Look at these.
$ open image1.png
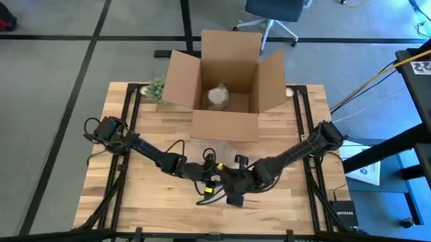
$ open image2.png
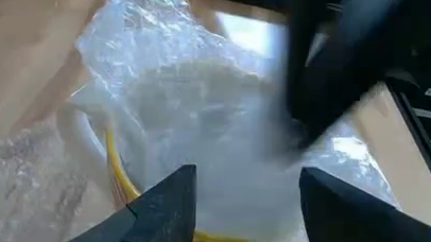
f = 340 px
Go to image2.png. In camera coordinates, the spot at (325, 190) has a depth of 8.8 cm.
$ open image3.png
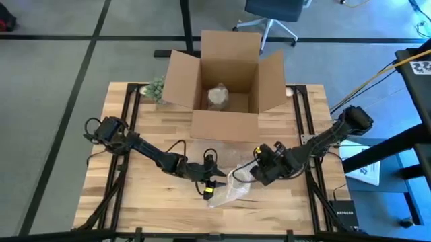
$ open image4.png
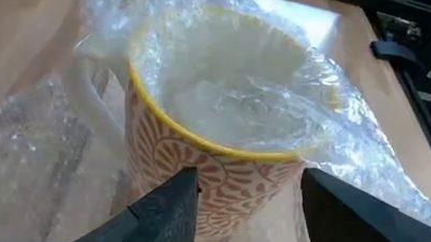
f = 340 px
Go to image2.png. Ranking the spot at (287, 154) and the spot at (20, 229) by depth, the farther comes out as the spot at (20, 229).
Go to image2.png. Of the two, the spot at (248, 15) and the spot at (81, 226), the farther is the spot at (248, 15).
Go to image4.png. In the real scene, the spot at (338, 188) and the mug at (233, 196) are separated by 5.9 cm, point to point.
